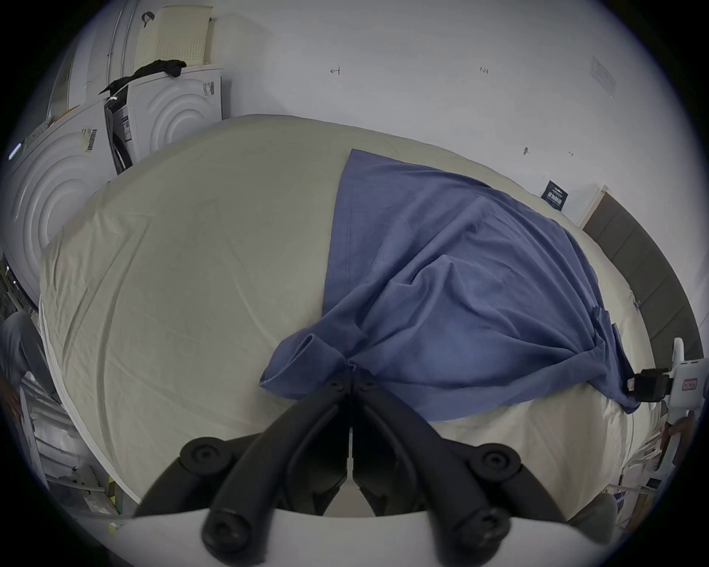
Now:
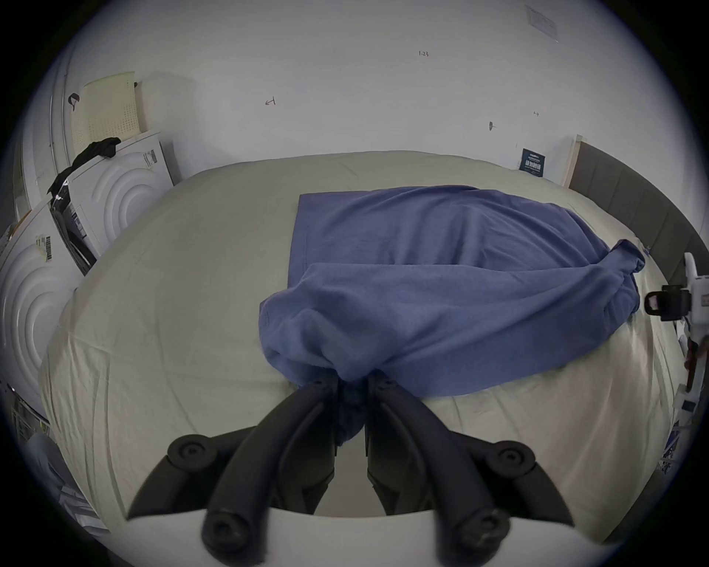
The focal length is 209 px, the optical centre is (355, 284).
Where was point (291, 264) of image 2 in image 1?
[341, 185]
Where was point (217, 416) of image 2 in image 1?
[263, 253]
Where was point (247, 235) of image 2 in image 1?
[304, 163]
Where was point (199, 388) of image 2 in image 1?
[250, 236]
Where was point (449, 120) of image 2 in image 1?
[489, 134]
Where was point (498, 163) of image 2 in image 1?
[523, 185]
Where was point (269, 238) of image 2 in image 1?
[323, 168]
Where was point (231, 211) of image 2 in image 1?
[288, 146]
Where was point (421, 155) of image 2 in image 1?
[454, 156]
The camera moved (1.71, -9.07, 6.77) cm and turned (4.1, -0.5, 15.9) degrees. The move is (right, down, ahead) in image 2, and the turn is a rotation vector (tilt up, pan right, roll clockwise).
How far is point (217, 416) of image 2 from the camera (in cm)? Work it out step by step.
Match in image 1: (263, 253)
Lens distortion: too large to triangulate
Depth ≈ 11.5 cm
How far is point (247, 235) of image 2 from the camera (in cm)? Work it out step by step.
Match in image 1: (304, 163)
Lens distortion: too large to triangulate
Depth ≈ 27.7 cm
